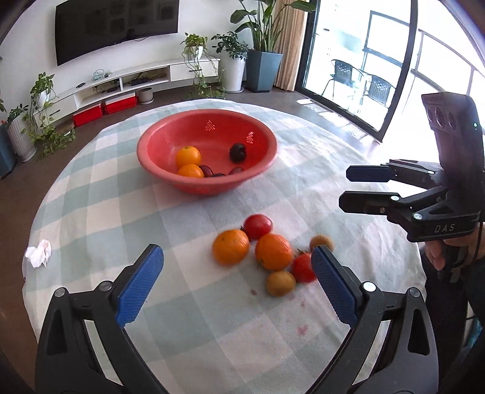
[request] What's the depth to the orange seen at column 231, row 244?
[A] 0.691 m
[B] 0.343 m
[C] 1.392 m
[D] 0.170 m
[reply] D
[request] Does the orange seen at column 231, row 244 fit in 0.017 m of space side to side?
[A] Yes
[B] No
[reply] B
[request] Ranking the red tomato-like fruit seen at column 302, row 271 and the red bowl by distance from the camera, which comes out farther?
[A] the red bowl
[B] the red tomato-like fruit
[reply] A
